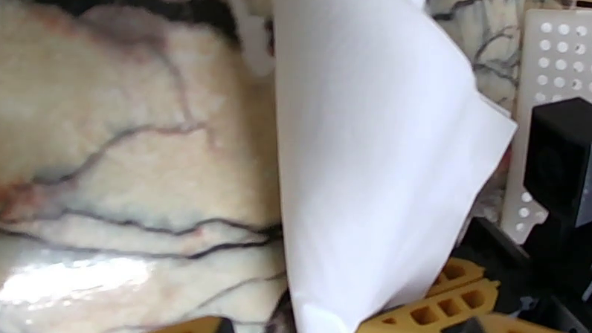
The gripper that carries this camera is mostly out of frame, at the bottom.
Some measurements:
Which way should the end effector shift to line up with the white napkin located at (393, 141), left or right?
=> right
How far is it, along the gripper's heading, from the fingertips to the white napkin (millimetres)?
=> 55
